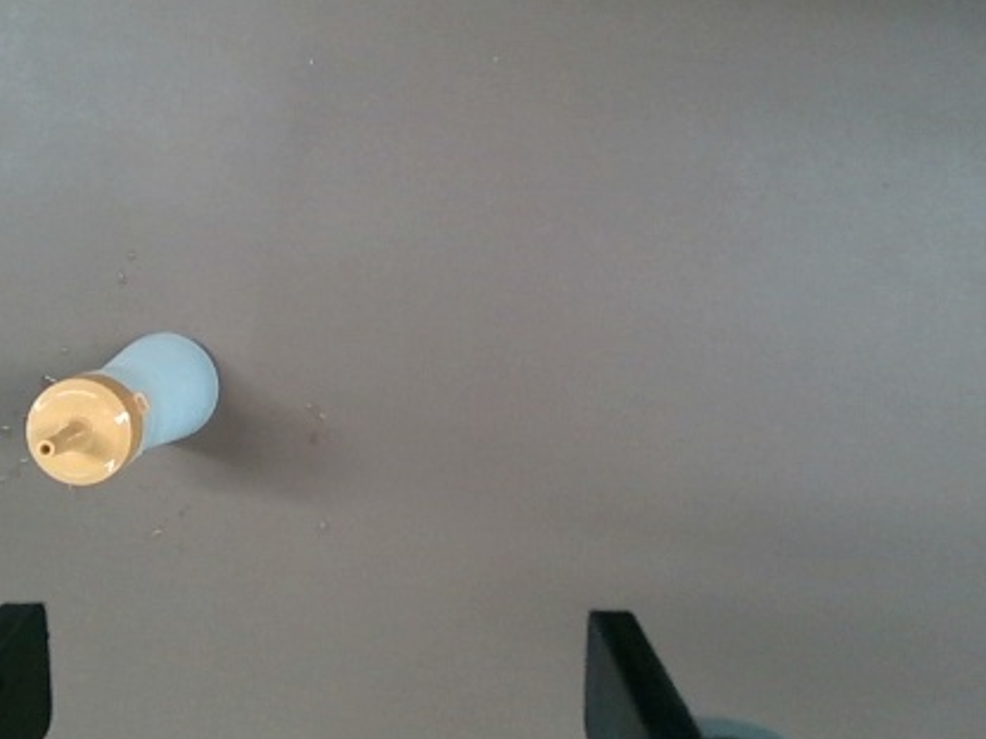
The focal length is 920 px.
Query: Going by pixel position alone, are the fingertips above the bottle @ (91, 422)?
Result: no
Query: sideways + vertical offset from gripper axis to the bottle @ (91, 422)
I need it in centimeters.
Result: left by 13.0 centimeters; down by 3.5 centimeters
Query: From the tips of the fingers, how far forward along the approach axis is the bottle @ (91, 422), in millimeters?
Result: 281 millimeters
